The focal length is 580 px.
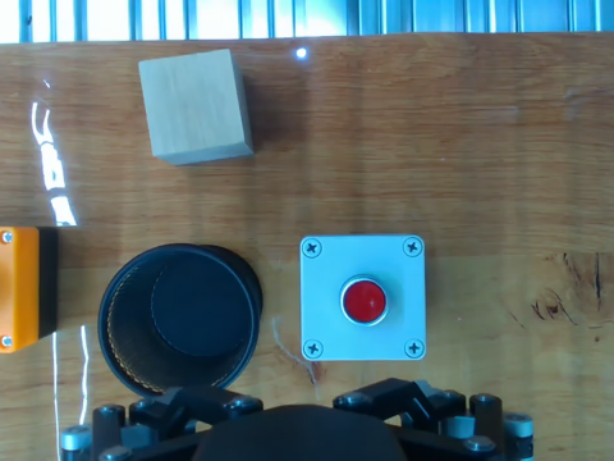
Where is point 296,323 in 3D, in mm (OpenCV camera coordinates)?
(-8, 68, 422)

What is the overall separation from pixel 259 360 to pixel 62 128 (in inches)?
8.65

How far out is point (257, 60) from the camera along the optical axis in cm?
42.0

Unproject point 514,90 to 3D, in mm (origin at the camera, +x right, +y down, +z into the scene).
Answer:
(152, -103, 423)

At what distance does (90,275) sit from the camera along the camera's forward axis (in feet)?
1.37

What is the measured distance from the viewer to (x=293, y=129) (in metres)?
0.42

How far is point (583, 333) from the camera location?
1.392 feet

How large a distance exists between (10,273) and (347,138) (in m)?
0.24

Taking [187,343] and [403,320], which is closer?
[403,320]

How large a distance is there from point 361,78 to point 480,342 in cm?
21.1

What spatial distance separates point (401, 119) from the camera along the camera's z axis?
42.2 cm

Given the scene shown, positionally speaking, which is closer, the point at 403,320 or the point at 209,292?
the point at 403,320

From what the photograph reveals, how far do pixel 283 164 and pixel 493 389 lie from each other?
0.22 meters

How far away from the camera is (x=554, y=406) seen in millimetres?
424

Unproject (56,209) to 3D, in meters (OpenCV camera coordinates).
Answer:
(-0.180, -0.015, 0.418)

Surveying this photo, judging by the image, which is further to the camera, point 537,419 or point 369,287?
point 537,419

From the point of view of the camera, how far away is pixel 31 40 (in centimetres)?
42.0

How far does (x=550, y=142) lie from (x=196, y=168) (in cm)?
26.0

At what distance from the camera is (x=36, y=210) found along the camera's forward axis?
418 millimetres

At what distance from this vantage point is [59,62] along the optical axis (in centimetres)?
41.8

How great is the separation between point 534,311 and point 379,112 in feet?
0.61
